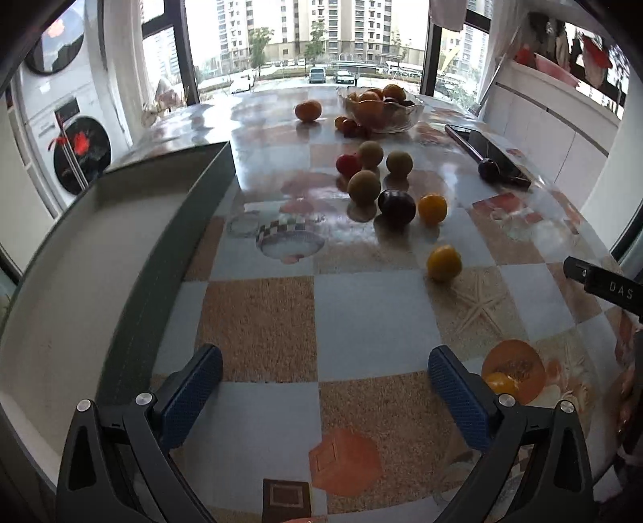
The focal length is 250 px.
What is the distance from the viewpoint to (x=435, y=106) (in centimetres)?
41.1

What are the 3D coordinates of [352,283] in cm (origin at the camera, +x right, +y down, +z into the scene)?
(1.6, 0.4, 13.9)

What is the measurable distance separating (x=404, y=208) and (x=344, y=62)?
3.071m

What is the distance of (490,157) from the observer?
9.67 inches

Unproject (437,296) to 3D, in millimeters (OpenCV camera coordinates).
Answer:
(65, 12, 132)

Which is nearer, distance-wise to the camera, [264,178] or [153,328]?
[153,328]

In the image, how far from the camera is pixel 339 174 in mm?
210

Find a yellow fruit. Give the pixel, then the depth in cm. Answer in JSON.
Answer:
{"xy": [443, 262], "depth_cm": 12.8}

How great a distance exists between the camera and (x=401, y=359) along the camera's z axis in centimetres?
11.1

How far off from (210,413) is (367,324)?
8.9cm

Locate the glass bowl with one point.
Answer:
(381, 109)

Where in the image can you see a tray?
[80,262]

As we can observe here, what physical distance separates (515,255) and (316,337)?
6.49 inches

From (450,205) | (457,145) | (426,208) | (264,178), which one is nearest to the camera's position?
(426,208)

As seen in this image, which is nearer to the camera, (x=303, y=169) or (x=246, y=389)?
(x=246, y=389)

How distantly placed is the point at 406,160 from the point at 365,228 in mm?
88

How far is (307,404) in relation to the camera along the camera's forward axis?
0.324 ft

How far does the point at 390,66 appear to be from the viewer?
1.807 metres

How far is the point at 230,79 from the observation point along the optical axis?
2022 mm

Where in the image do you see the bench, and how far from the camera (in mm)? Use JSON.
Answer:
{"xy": [361, 322], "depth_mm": 124}

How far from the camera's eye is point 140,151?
310 millimetres
